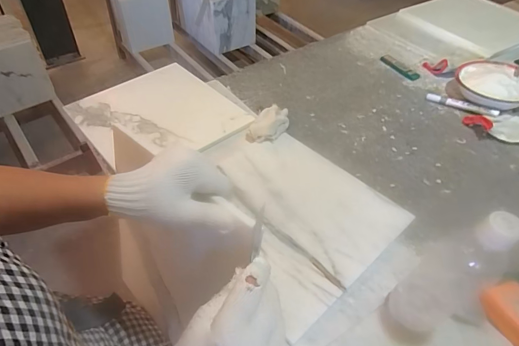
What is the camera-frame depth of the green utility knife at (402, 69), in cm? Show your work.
Edges: (381, 56), (418, 79)
True size parallel to the image plane ≈ 11.1 cm
Size in pixels = √((418 - 381)² + (79 - 56)²) = 44 px
Focal length ≈ 340 px
Depth = focal length × true size / size in pixels = 340 × 11.1 / 44 = 85.8 cm
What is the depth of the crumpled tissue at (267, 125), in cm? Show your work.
Edges: (284, 108), (255, 142)
True size parallel to the image plane ≈ 9.0 cm
Size in pixels = √((284 - 255)² + (142 - 108)²) = 45 px
Depth = focal length × true size / size in pixels = 340 × 9.0 / 45 = 68.0 cm
